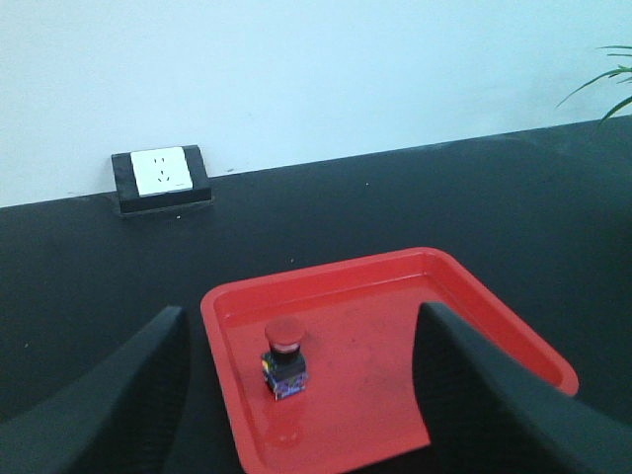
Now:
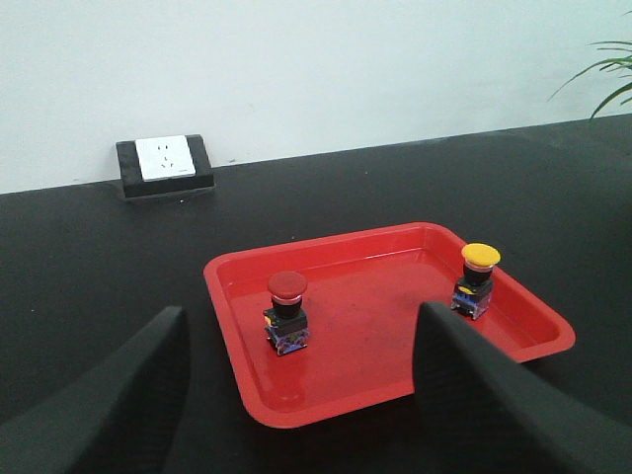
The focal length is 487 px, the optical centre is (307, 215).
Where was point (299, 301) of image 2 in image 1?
[297, 349]
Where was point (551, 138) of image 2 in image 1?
[556, 143]
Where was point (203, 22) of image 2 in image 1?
[200, 31]
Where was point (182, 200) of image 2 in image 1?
[179, 216]
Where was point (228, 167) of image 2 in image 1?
[226, 177]
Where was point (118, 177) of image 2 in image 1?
[113, 190]
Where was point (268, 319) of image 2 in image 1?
[265, 363]
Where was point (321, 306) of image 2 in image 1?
[320, 342]
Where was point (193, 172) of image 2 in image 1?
[190, 186]
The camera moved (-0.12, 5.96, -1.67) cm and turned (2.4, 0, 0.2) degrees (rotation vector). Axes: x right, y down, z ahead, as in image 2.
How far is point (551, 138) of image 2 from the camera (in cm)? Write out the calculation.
Same point in image 1: (556, 143)
Lens distortion: small
Corrected for the turn = (556, 143) rotated by (-2.4, 0, -0.2) degrees = (554, 163)
Parallax in y = 163 - 138 = 25 px
Pixels from centre = 163 - 215 = -52 px
Depth = (focal length * move down - pixels from centre * move ahead) / parallax = (487 * 5.96 - (-52) * (-1.67)) / 25 = (2902.52 - 86.84) / 25 = 2815.68 / 25 = 112.6 cm
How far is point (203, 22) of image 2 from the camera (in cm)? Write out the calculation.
Same point in image 1: (200, 31)
Lens distortion: small
Corrected for the turn = (200, 31) rotated by (-2.4, 0, -0.2) degrees = (201, 54)
Parallax in y = 54 - 22 = 32 px
Pixels from centre = 54 - 215 = -161 px
Depth = (focal length * move down - pixels from centre * move ahead) / parallax = (487 * 5.96 - (-161) * (-1.67)) / 32 = (2902.52 - 268.87) / 32 = 2633.65 / 32 = 82.3 cm
